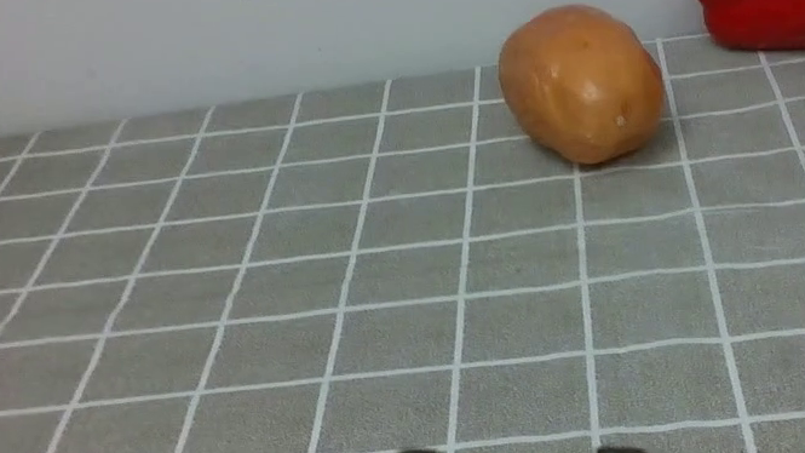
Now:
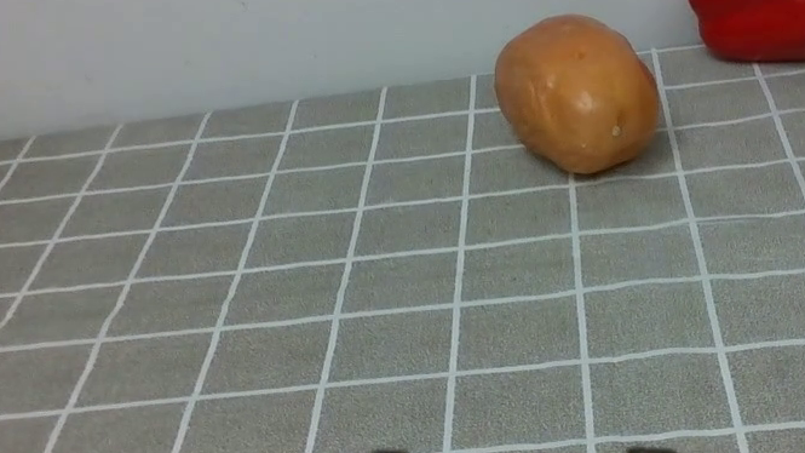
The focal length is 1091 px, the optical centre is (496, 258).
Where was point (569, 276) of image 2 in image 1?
[574, 267]
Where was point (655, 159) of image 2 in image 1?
[660, 148]
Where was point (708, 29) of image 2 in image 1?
[713, 18]
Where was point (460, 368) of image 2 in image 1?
[465, 361]
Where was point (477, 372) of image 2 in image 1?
[481, 364]
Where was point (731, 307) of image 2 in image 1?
[737, 296]
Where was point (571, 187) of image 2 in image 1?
[576, 177]
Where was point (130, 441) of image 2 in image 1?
[134, 436]
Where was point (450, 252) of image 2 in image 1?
[455, 244]
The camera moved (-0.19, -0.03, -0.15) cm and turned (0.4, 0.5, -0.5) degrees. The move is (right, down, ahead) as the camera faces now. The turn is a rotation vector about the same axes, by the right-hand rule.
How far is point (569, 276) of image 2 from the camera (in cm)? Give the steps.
In image 1: (574, 267)
Lens distortion: small
Corrected for the turn = (574, 267) rotated by (-0.4, -0.5, 0.5) degrees = (564, 275)
Shift in x = 564 - 569 = -5 px, too small to triangulate
Depth by eye ≈ 42.4 cm
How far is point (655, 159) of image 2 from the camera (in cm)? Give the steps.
In image 1: (660, 148)
Lens distortion: small
Corrected for the turn = (660, 148) rotated by (-0.4, -0.5, 0.5) degrees = (651, 157)
Shift in x = 651 - 655 = -4 px, too small to triangulate
Depth by eye ≈ 48.6 cm
